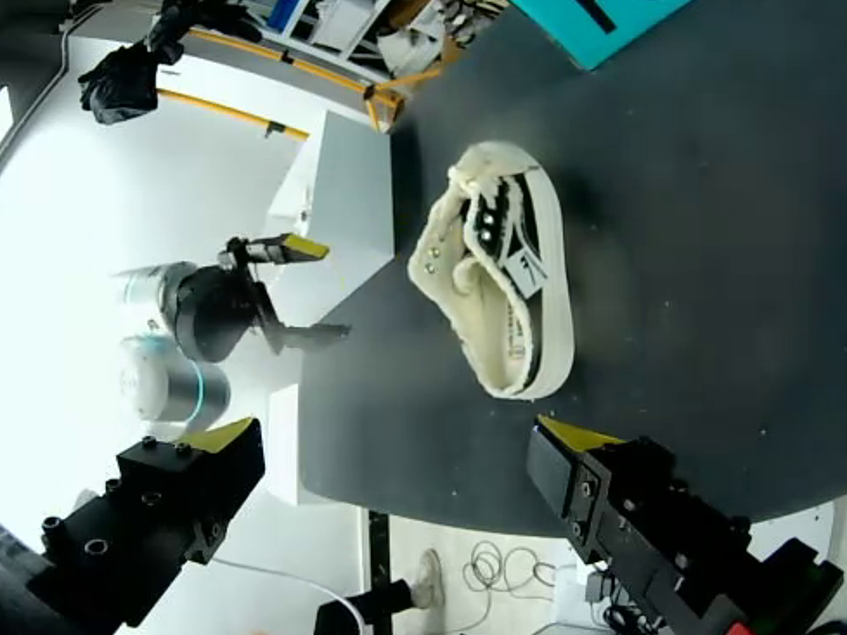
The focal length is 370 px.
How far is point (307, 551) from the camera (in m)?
1.41
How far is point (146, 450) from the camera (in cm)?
6.9
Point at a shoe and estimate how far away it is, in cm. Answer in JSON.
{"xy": [487, 258], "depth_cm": 25.8}
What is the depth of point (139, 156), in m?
1.50
